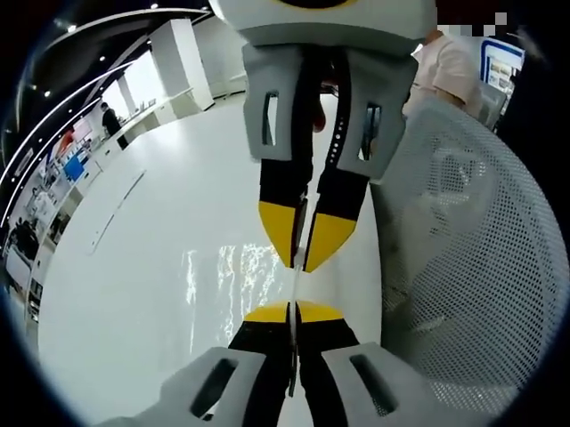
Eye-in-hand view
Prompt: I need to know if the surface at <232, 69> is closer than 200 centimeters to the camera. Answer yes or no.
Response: no

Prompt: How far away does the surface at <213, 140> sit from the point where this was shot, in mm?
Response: The surface at <213, 140> sits about 448 millimeters away.

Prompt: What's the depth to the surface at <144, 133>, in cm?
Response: Approximately 81.6 centimeters.

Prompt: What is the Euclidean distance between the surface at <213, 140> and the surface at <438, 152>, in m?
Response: Roughly 0.490 meters in a straight line.

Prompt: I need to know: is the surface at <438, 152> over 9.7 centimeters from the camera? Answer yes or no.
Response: yes

